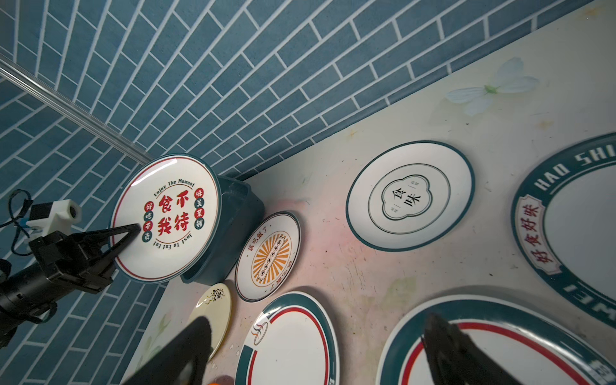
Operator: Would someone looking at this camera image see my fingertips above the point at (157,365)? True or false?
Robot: True
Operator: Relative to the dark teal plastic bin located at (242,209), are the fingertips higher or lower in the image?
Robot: Lower
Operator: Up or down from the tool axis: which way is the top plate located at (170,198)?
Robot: down
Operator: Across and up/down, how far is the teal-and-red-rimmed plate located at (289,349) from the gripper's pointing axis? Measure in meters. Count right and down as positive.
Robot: [-0.032, 0.239]
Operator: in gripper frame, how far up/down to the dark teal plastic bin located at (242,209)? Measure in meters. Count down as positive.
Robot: 0.151
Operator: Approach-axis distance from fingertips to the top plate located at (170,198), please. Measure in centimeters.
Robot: 26.6
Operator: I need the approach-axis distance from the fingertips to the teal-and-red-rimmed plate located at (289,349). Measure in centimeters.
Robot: 13.3
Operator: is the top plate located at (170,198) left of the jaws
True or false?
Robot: True
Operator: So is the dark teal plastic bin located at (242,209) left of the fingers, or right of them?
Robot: left
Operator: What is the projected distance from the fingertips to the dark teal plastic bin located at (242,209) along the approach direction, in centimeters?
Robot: 37.4
